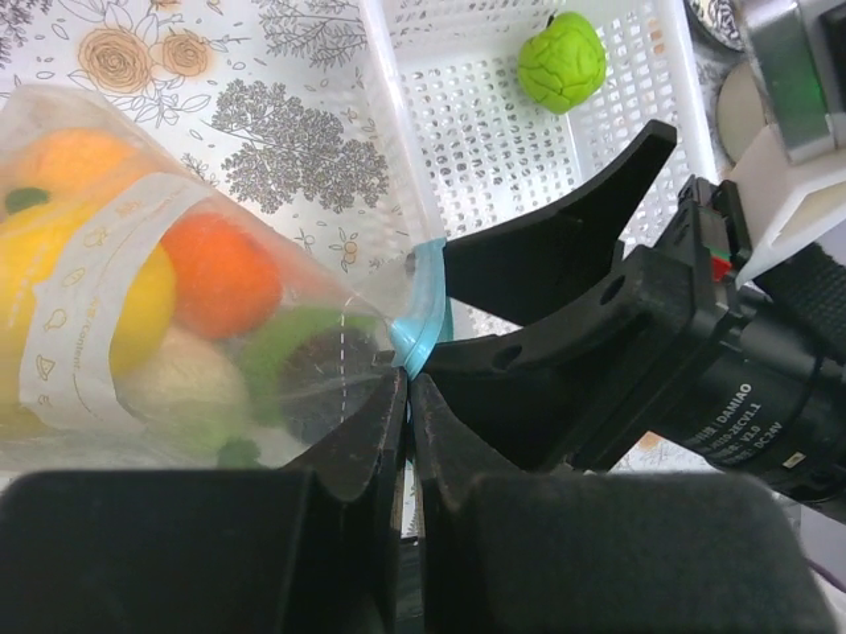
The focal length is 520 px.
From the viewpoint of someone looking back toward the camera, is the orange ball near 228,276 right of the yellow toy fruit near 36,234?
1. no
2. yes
1.
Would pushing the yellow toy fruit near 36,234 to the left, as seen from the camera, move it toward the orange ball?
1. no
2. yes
1.
